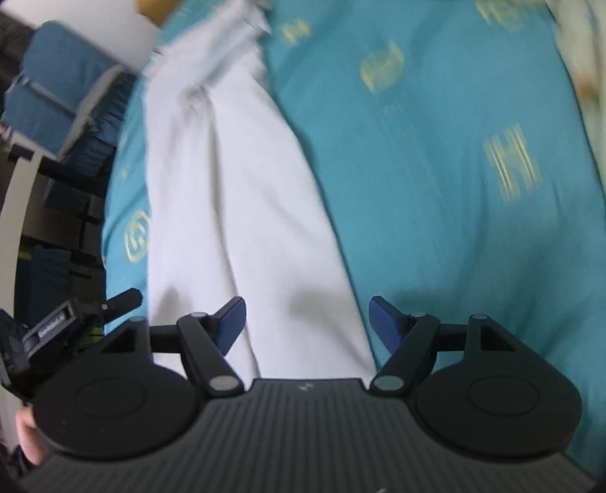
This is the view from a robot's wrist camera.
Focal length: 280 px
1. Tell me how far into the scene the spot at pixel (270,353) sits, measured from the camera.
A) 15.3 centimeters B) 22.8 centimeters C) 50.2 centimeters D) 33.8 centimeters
B
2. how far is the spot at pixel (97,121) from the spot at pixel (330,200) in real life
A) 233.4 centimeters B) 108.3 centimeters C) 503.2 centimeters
B
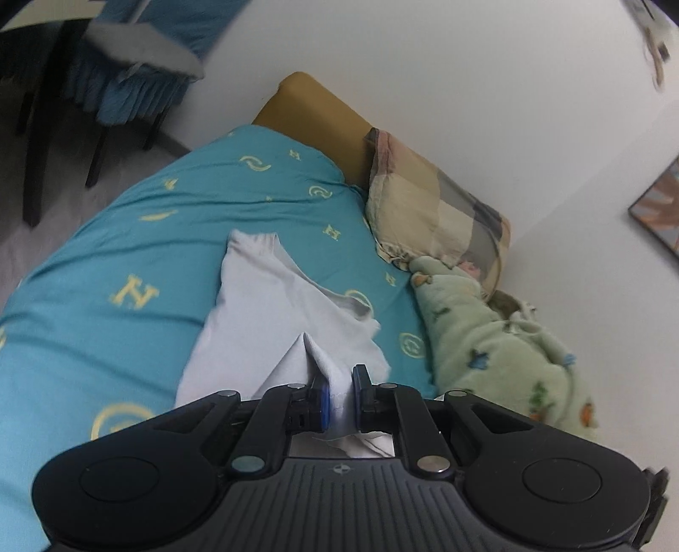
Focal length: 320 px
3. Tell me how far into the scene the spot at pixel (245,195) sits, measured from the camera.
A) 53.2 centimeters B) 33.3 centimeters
A
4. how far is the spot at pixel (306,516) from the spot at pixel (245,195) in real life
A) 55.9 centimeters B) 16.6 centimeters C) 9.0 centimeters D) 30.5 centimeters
A
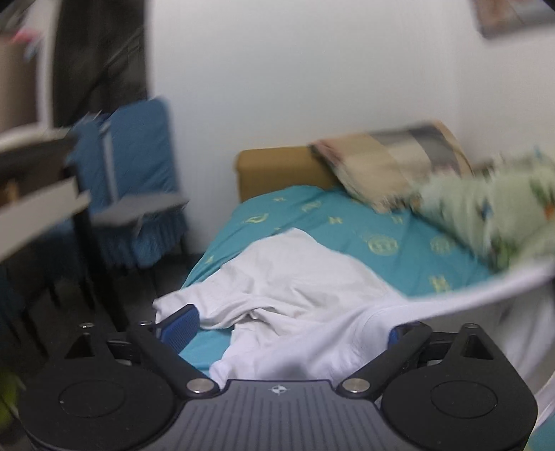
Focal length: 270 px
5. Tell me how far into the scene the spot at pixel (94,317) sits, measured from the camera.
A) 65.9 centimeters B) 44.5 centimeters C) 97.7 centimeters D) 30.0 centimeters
C
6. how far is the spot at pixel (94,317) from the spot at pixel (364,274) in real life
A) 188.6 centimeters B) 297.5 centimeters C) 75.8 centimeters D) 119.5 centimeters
D
